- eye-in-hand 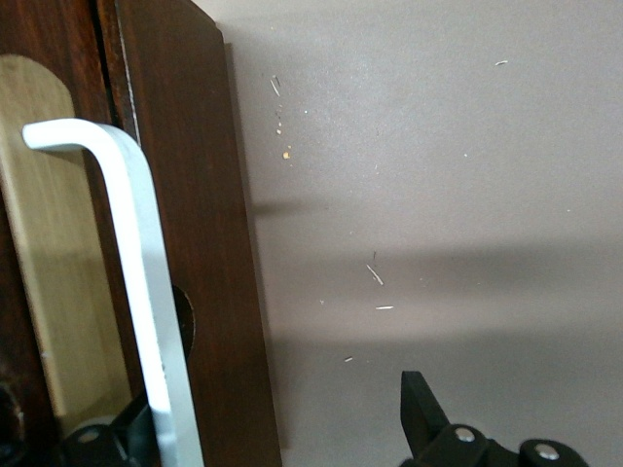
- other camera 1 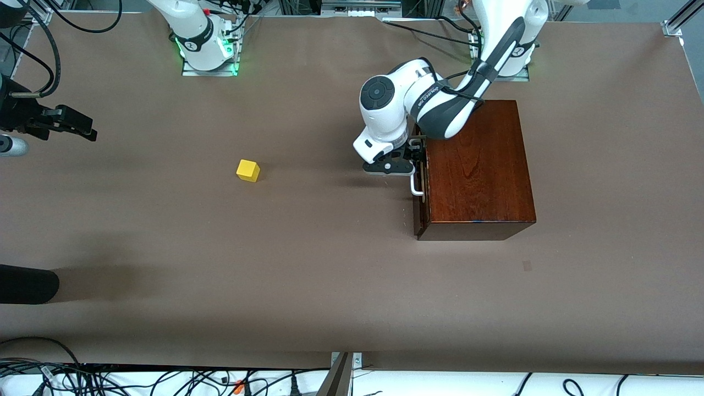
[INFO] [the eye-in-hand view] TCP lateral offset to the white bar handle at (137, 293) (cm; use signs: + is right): -4
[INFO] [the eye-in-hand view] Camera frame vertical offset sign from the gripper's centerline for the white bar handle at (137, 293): up
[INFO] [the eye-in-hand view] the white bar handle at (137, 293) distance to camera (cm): 11
